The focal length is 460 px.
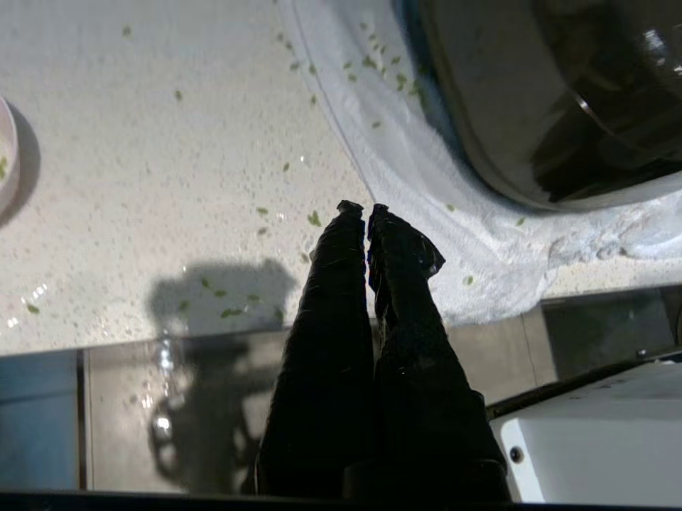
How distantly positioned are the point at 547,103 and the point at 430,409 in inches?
11.29

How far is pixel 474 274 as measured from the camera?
0.40m

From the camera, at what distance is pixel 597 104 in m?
0.28

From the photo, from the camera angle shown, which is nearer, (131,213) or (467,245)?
(131,213)

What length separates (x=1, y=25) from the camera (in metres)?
0.32

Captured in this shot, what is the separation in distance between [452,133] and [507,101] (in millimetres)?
90

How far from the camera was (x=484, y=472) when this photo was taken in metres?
0.07

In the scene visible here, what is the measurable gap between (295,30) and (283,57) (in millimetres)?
31

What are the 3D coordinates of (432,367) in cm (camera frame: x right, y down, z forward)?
(1.6, 2.0, 8.3)

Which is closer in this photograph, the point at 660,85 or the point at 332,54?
the point at 660,85

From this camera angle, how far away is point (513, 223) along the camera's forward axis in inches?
16.55

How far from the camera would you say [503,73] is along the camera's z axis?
0.33 metres

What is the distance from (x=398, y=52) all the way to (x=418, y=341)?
40.2cm

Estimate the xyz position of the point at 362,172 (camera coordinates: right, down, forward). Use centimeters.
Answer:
(1.7, -6.9, 39.4)

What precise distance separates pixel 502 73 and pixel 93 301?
1.044 ft

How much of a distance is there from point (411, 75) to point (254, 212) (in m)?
0.20

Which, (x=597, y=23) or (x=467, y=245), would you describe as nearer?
(x=597, y=23)

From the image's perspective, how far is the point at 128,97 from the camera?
1.115 ft

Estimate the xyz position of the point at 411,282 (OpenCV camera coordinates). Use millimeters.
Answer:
(16, 6, 105)

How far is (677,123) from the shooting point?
0.907 ft

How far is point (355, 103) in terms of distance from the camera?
407 mm
